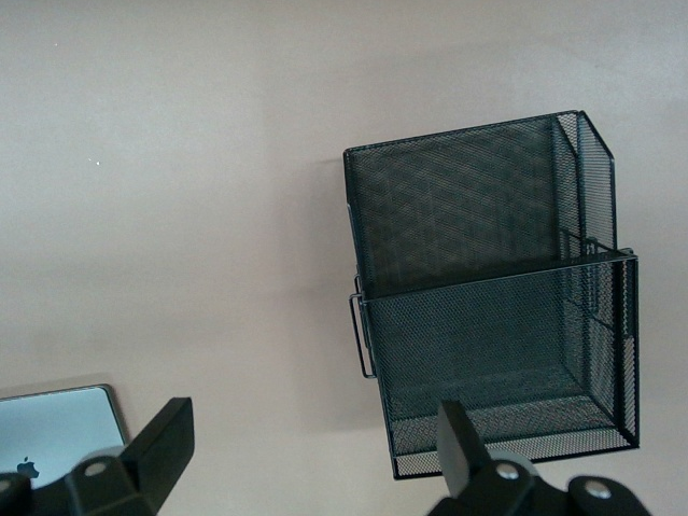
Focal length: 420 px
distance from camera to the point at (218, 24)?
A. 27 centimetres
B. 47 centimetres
B
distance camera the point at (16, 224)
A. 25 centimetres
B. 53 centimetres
B
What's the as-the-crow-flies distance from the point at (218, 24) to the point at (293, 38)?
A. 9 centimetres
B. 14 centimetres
A
